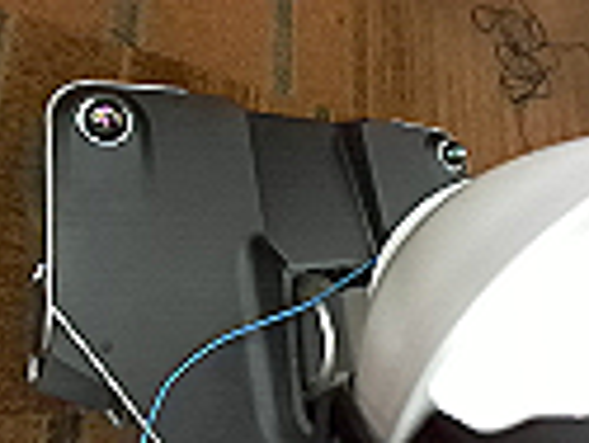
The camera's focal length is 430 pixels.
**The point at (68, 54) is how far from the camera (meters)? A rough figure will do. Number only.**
0.72

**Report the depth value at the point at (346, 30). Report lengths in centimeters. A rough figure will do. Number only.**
107

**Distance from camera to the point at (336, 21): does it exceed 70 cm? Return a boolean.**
true

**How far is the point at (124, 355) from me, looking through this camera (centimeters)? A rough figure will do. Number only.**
40

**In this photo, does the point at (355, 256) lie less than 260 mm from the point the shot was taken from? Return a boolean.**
false

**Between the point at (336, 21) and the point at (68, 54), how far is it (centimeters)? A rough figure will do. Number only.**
63

